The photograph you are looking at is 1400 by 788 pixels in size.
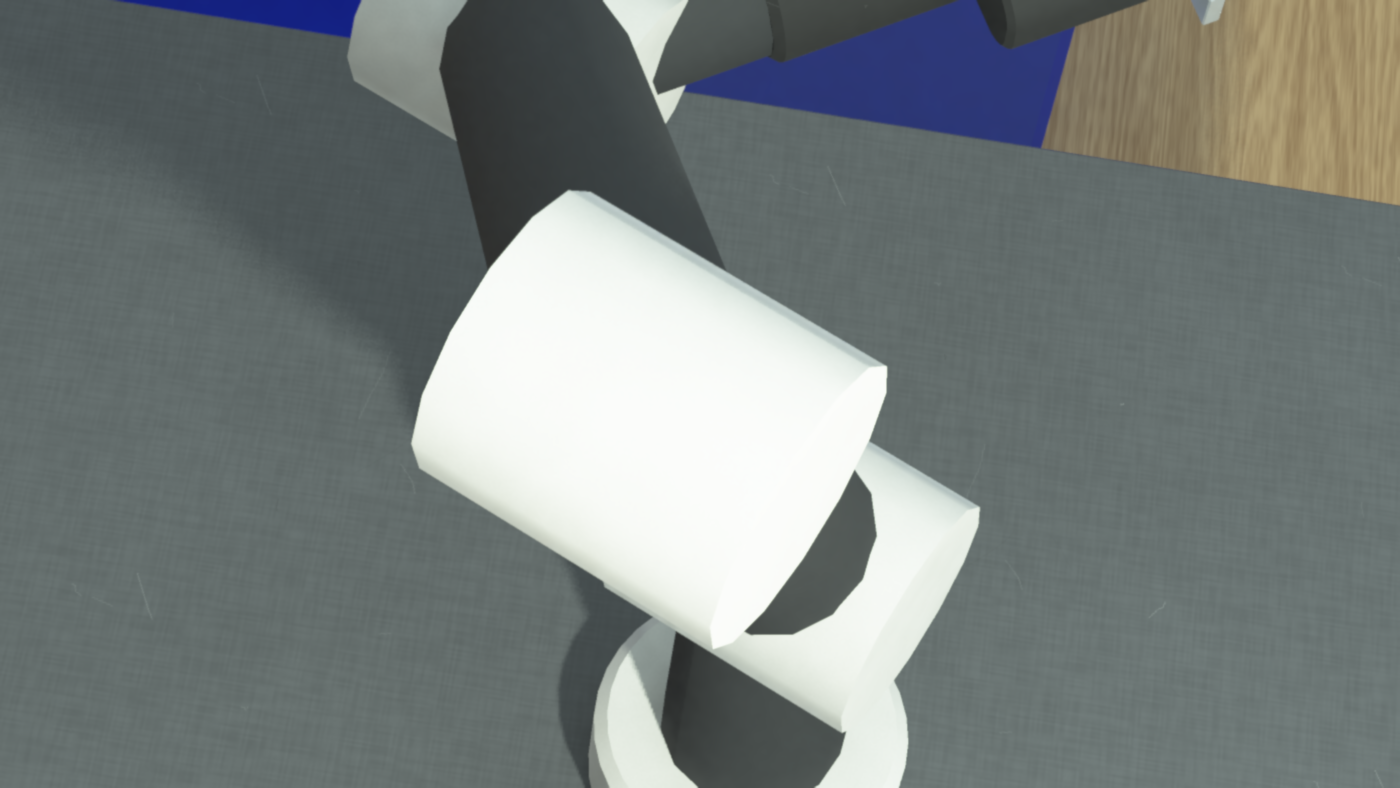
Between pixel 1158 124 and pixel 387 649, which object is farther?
pixel 1158 124

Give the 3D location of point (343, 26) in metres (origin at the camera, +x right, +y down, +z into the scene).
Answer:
(-0.209, -0.216, 2.311)

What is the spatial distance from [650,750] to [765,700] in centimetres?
8.0

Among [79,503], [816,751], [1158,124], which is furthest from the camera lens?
[1158,124]

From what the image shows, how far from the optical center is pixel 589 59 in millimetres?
1099

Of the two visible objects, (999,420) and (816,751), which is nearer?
(816,751)

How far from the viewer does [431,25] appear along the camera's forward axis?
1191 millimetres

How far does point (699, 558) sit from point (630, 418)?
3.5 cm

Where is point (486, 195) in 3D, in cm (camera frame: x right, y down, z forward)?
(-5.7, -5.3, 104.4)

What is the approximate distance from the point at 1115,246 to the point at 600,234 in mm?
523

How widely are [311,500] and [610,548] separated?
1.428 ft

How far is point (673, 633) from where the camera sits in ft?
4.144

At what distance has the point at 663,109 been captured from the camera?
1.238 metres

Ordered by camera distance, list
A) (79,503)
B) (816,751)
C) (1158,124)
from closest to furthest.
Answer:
(816,751) → (79,503) → (1158,124)

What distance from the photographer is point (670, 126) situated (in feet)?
4.628

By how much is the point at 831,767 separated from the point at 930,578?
0.128 m

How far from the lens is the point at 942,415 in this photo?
4.451 feet

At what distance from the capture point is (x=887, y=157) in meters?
1.412

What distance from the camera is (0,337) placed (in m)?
1.340

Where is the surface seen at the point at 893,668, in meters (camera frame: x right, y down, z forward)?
(0.057, 0.081, 1.162)

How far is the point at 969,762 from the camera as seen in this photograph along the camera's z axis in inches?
50.68

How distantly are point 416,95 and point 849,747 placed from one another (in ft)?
0.810
